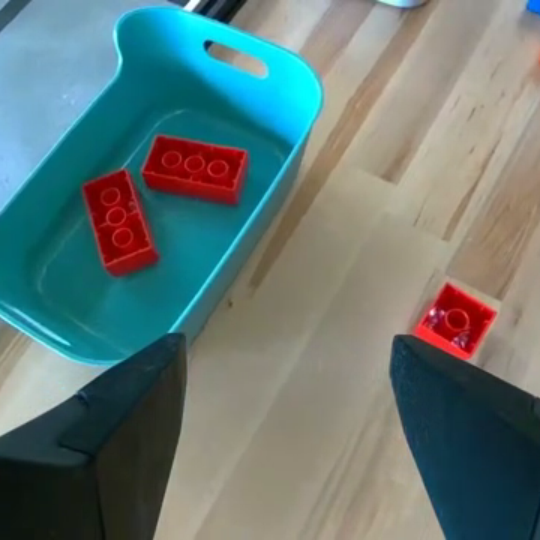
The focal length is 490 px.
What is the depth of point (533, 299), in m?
0.289
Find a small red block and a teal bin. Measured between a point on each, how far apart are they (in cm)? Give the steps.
Small red block: pixel (116, 210), depth ~ 30.8 cm
Teal bin: pixel (18, 257), depth ~ 30.1 cm
Gap in the image plane ~ 6.6 cm
Depth gap = 30.8 - 30.1 = 0.7 cm
Distance = sqrt(gap in the image plane**2 + depth gap**2) = sqrt(6.6**2 + 0.7**2) = 6.6 cm
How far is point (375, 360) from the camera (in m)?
0.283
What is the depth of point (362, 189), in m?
0.327
